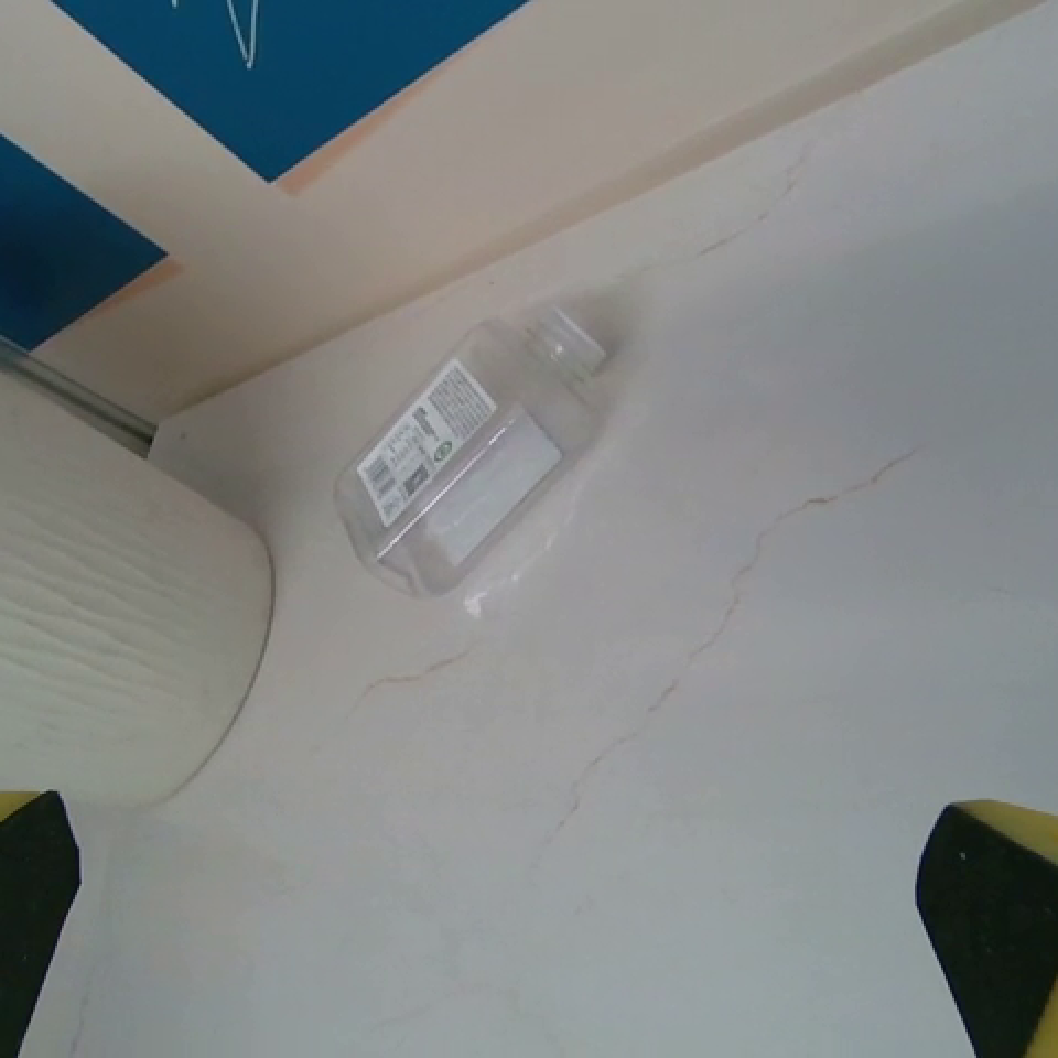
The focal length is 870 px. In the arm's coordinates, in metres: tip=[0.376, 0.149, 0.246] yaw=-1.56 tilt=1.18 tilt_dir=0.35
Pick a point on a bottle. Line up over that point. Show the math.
Bottle: pixel (501, 419)
Spot straight below the gripper: (1010, 1004)
Error right in the image ≈ -0.138 m
Error up in the image ≈ 0.255 m
Image right, in the arm's axes = (cos(yaw), sin(yaw)) = (cos(-1.56), sin(-1.56)) = (0.011, -1.000)
Image up, in the arm's axes = (-sin(yaw), cos(yaw)) = (1.000, 0.011)
Move = error right * image right + error up * image up = -0.138 * (0.011, -1.000) + 0.255 * (1.000, 0.011) = (0.253, 0.141) m
New position = tip + move = (0.376, 0.149) + (0.253, 0.141) = (0.629, 0.290) m
Distance to move = sqrt(0.253^2 + 0.141^2) = 0.290 m
Already lined up (within 0.02 m)? 0.290 >= 0.02, so no
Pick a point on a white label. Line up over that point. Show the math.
White label: pixel (452, 408)
Spot straight below the gripper: (1010, 1004)
Error right in the image ≈ -0.171 m
Error up in the image ≈ 0.280 m
Image right, in the arm's axes = (cos(yaw), sin(yaw)) = (cos(-1.56), sin(-1.56)) = (0.011, -1.000)
Image up, in the arm's axes = (-sin(yaw), cos(yaw)) = (1.000, 0.011)
Move = error right * image right + error up * image up = -0.171 * (0.011, -1.000) + 0.280 * (1.000, 0.011) = (0.278, 0.174) m
New position = tip + move = (0.376, 0.149) + (0.278, 0.174) = (0.654, 0.323) m
Distance to move = sqrt(0.278^2 + 0.174^2) = 0.328 m
Already lined up (within 0.02 m)? 0.328 >= 0.02, so no
